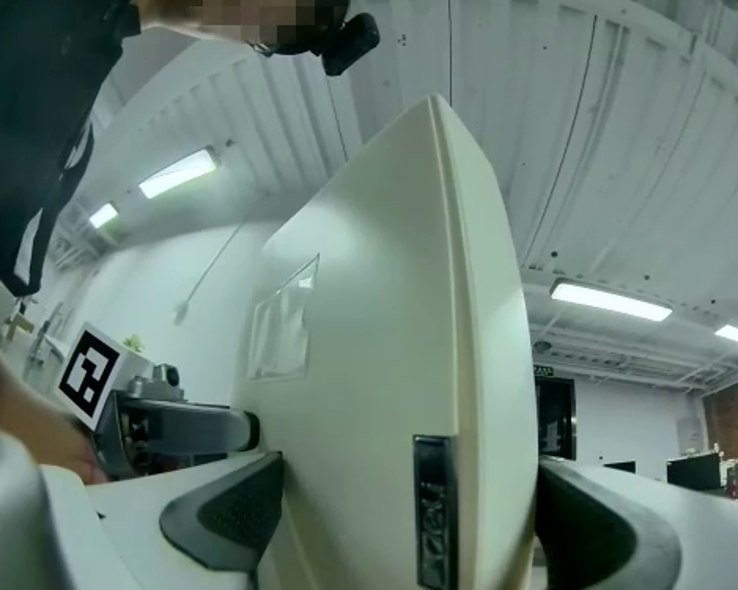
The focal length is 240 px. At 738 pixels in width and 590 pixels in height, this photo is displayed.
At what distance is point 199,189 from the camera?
2.156 m

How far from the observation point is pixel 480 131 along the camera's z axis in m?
1.252

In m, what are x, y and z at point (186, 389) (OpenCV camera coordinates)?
(-0.982, 0.455, 1.055)

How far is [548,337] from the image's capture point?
2485mm

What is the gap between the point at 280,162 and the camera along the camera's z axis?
1.803 meters

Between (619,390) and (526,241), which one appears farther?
(619,390)

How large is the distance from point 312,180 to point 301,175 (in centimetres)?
9.7

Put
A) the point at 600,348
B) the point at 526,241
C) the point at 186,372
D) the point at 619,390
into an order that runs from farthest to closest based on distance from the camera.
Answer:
the point at 619,390 > the point at 600,348 > the point at 526,241 > the point at 186,372

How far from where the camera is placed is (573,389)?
2962 millimetres

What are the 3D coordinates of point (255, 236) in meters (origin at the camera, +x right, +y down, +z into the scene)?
(-0.822, -0.434, 1.689)

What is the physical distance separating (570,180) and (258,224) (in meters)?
2.245

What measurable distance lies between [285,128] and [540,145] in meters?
1.696

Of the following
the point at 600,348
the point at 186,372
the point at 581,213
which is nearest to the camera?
the point at 186,372

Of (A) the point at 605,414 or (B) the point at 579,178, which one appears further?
(A) the point at 605,414

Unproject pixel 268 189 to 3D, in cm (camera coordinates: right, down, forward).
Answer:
(-90.3, -95.0, 204.6)

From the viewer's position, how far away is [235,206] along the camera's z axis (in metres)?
2.120

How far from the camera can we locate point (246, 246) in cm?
164.6

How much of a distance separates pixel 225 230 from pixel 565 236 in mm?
2767

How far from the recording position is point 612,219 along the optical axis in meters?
1.232

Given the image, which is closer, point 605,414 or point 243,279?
point 243,279

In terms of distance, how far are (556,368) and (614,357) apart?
3.375 ft

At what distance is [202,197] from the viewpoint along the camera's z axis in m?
2.234

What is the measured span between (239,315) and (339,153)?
1268 mm
